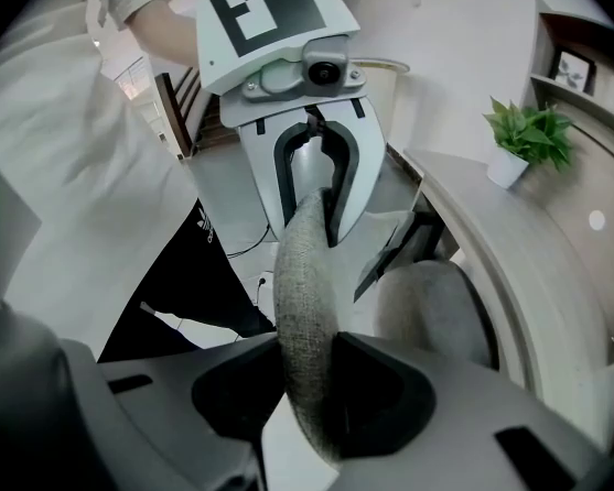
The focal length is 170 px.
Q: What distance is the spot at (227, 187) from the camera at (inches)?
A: roughly 56.5 in
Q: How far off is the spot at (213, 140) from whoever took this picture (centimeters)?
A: roughly 205.6 cm
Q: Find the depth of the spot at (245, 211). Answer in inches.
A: roughly 48.3 in
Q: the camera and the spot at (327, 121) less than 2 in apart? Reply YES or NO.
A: NO
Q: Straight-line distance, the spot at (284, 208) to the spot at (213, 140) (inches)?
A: roughly 111.2 in
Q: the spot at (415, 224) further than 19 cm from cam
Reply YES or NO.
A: YES
